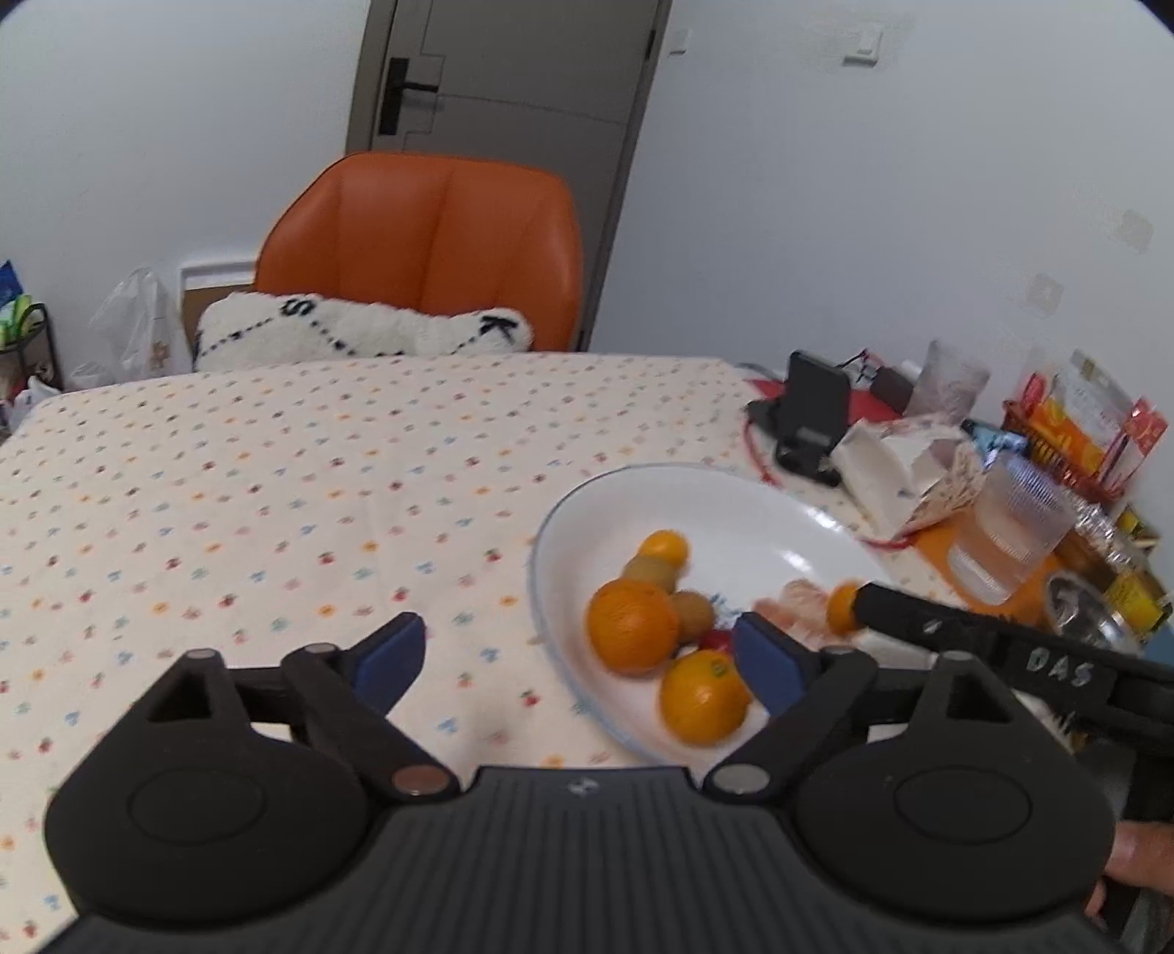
Which sits closer to the camera, the white plate at pixel (x=752, y=538) or the flower-dotted cloth at pixel (x=254, y=514), in this frame? flower-dotted cloth
Please report the distance between the lens and the large orange at pixel (x=633, y=624). (Unit: cm) Leave out the unit. 21.7
Can I get the width of the large orange at pixel (x=633, y=624)? (Unit: cm) Leave out the unit. 3.7
Can you estimate how far the white plate at pixel (x=752, y=538) is from the large orange at pixel (x=633, y=624)? (Unit: cm) Leave out the unit. 12.7
